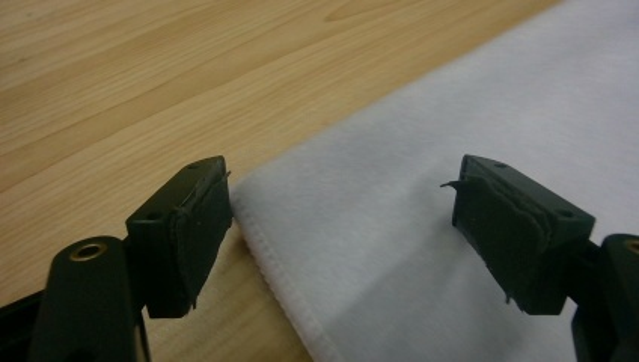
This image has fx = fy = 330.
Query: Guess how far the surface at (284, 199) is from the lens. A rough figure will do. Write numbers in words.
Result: One hundred one millimetres.
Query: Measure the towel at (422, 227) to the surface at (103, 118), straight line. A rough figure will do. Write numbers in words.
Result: One hundred twenty-nine millimetres.
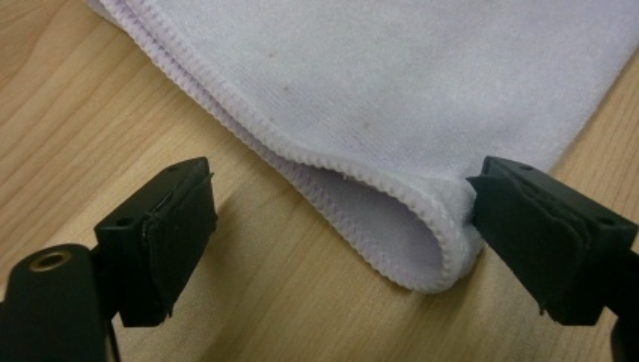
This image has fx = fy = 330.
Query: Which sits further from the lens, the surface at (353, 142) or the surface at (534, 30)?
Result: The surface at (534, 30).
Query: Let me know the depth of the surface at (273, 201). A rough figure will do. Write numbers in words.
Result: One hundred six millimetres.
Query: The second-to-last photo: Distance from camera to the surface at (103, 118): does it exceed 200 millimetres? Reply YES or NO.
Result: NO.
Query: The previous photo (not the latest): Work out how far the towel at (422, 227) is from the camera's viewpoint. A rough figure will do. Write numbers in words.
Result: One hundred millimetres.
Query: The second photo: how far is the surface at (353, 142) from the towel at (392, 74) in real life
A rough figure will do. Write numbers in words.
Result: Thirty-one millimetres.
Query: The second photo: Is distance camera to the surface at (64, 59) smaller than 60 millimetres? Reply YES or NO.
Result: NO.
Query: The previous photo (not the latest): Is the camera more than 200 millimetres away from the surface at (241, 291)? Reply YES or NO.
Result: NO.
